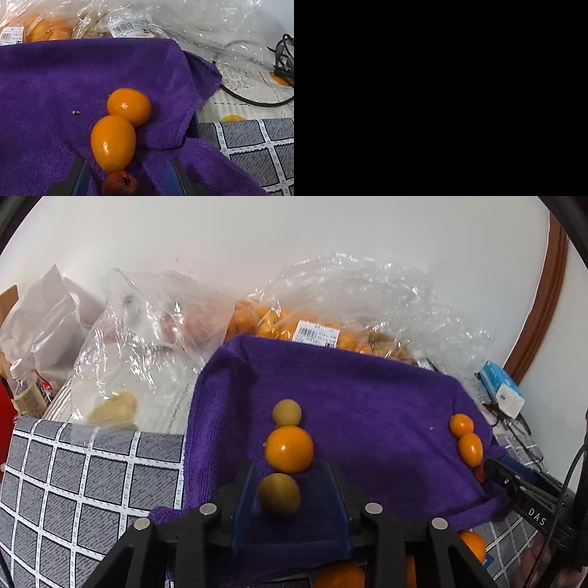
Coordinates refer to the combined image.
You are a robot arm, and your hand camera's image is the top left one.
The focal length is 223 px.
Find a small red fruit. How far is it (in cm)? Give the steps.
Location: (120, 188)
Edge pixels: (101, 188), (138, 188)
Size in the image = 138 − 101 = 37 px
Actual size ≈ 2.3 cm
Distance from the camera = focal length × actual size / size in the image = 223 × 2.3 / 37 = 13.9 cm
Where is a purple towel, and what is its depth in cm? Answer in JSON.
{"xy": [21, 85], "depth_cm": 23.3}
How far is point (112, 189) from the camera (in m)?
0.126
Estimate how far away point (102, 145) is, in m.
0.144
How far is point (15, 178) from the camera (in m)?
0.148
